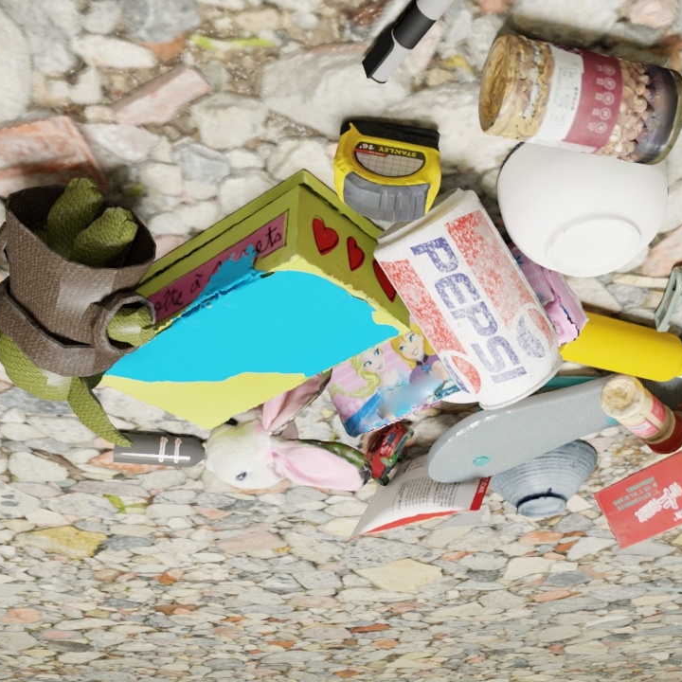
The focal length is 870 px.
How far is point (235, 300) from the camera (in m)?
0.60
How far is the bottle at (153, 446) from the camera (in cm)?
87.3
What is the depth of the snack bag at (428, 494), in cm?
89.2
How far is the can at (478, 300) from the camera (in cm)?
58.5
